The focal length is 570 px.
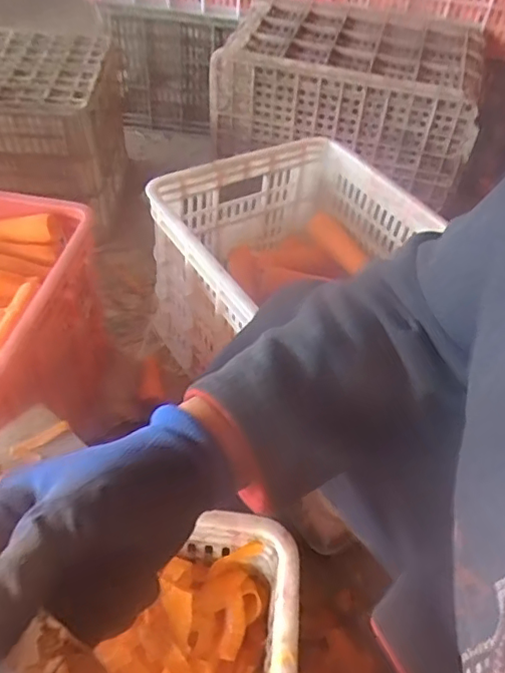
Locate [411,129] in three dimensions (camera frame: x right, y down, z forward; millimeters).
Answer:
(290, -379, 1028)

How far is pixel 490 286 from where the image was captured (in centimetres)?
25.8

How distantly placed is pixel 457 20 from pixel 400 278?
1058 millimetres

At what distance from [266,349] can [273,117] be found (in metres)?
0.868

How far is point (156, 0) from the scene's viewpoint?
129.8cm

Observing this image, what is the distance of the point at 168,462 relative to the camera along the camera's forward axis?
28.5cm

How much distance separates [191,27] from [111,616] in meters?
1.478

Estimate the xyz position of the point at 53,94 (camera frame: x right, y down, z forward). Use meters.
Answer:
(-0.332, -0.404, 0.938)

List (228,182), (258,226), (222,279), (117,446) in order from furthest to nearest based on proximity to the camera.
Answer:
(258,226)
(228,182)
(222,279)
(117,446)

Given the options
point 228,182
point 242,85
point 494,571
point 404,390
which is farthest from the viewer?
point 242,85

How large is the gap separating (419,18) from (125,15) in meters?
0.653

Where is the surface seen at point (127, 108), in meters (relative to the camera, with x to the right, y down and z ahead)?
(-0.298, -0.542, 1.336)

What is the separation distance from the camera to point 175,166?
4.791 ft

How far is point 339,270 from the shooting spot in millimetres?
1057

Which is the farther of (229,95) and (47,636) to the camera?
(229,95)

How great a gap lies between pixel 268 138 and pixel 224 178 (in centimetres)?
32.9

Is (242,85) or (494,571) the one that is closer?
(494,571)

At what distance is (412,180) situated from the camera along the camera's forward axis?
3.581 feet

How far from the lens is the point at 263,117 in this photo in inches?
43.23

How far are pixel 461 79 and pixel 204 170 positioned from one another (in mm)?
515

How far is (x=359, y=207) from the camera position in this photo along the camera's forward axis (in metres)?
0.941

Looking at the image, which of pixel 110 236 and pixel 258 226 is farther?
pixel 110 236

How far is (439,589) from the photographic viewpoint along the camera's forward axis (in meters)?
0.359
